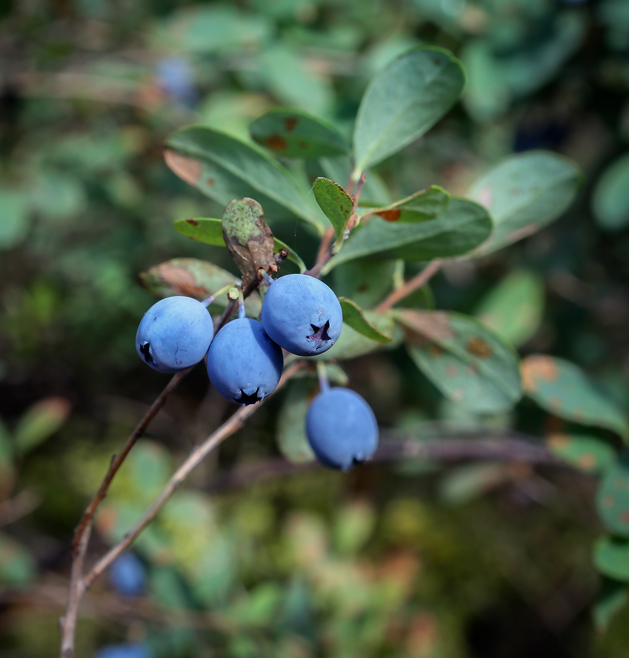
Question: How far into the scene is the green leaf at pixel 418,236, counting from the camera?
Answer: 10.7 cm

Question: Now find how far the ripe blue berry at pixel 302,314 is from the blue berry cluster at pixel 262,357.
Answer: 0.7 cm

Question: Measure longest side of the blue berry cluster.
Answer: 2.8 cm

